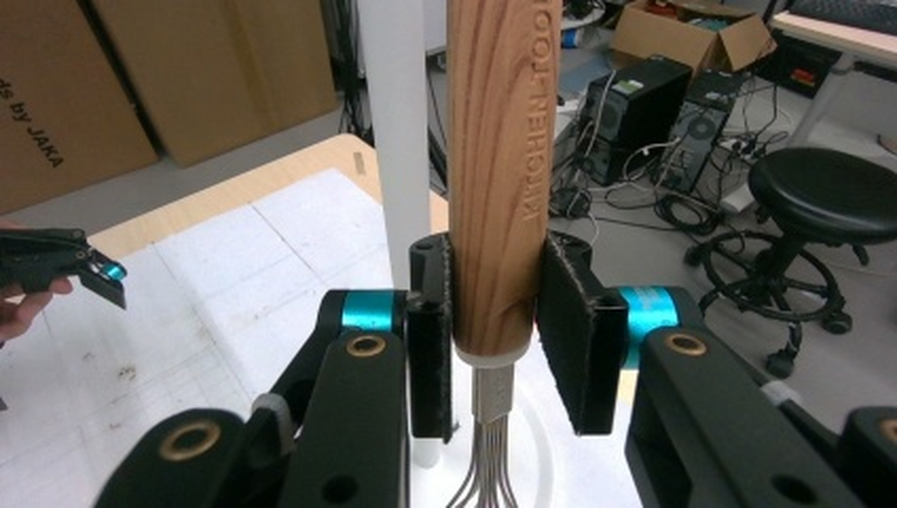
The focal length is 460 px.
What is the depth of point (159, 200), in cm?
167.4
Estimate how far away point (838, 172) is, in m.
1.032
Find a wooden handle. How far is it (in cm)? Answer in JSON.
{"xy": [502, 30], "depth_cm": 7.9}
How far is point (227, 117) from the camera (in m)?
1.824
